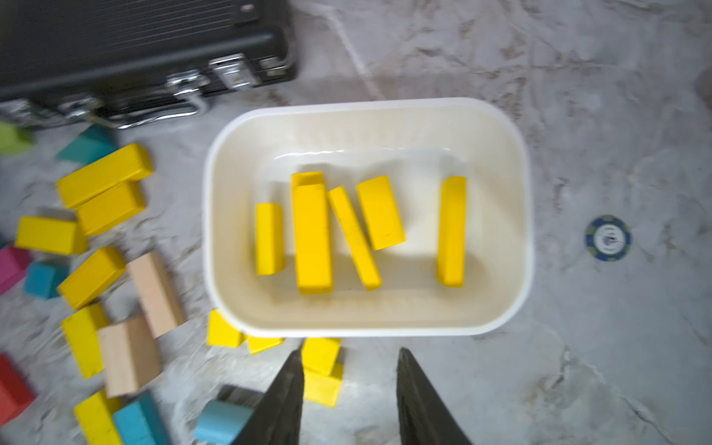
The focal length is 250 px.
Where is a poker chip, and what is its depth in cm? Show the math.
Location: (608, 238)
Edges: (584, 238), (631, 238)
Apparent size = 631 - 584 = 47 px
Real size ≈ 4.2 cm
Distance = focal length · real size / apparent size = 250 · 4.2 / 47 = 22.3 cm
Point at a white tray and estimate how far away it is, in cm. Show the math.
Location: (366, 325)
Edges: (202, 227), (531, 213)
Apparent size = √((531 - 202)² + (227 - 213)²) = 329 px
Real size ≈ 24.3 cm
Distance = focal length · real size / apparent size = 250 · 24.3 / 329 = 18.5 cm
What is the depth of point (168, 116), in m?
0.26
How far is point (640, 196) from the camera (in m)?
0.24
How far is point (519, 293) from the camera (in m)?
0.18
